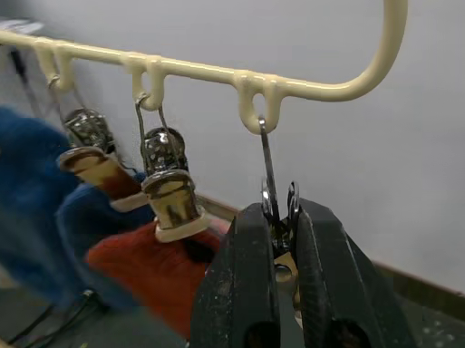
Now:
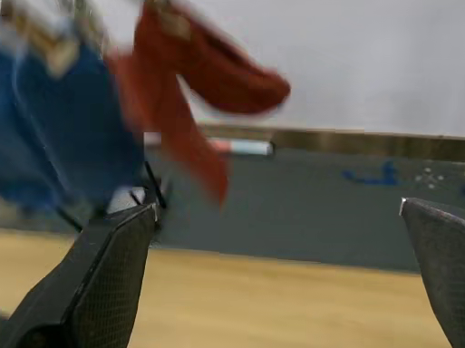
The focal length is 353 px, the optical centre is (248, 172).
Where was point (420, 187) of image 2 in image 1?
[427, 342]
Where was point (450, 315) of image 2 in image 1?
on the gripper
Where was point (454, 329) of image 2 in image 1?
on the gripper
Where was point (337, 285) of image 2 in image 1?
out of view
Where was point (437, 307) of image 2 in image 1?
on the gripper
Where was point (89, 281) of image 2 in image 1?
on the gripper
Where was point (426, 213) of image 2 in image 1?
on the gripper
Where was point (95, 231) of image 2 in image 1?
on the gripper
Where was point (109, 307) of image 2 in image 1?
on the gripper
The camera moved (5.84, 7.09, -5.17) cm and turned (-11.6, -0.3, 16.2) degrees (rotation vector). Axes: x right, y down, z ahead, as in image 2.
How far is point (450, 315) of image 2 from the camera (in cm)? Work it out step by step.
Match in image 1: it moves with the camera, so can't triangulate
Estimated depth ~ 7.9 cm
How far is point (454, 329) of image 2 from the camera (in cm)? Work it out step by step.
Match in image 1: it moves with the camera, so can't triangulate
Estimated depth ~ 7.7 cm
